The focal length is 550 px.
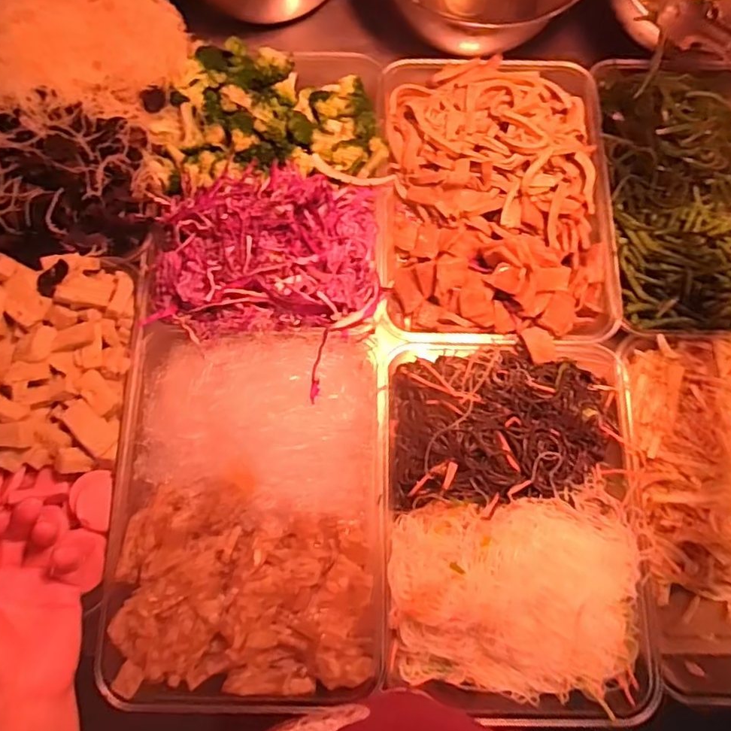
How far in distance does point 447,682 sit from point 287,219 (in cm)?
49.0

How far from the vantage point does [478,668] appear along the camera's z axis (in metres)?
0.525

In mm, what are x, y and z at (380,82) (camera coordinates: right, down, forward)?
(18, -339, 656)

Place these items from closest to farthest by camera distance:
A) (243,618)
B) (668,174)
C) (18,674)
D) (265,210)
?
(18,674) < (243,618) < (265,210) < (668,174)

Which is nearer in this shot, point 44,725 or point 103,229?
point 44,725

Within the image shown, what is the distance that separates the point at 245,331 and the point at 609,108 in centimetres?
49.4

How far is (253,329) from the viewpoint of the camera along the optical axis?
1.871ft

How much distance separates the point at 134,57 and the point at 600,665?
0.772 metres

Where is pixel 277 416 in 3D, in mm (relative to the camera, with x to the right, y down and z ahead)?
(-86, 50, 540)

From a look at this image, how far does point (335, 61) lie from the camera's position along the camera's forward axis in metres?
0.659

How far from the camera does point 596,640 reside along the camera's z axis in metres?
0.511

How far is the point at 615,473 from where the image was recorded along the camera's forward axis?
56.7 cm

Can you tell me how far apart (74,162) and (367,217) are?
1.011 feet

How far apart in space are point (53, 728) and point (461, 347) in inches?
17.54

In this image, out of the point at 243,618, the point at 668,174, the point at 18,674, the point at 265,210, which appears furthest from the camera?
the point at 668,174

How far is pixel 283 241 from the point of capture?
594mm

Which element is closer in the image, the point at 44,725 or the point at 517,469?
the point at 44,725

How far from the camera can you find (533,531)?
0.528m

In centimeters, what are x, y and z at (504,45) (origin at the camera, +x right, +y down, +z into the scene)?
(17.4, -40.3, 69.0)

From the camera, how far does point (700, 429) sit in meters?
0.549

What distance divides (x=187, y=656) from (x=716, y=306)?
0.634 meters

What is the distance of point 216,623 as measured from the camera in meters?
0.513
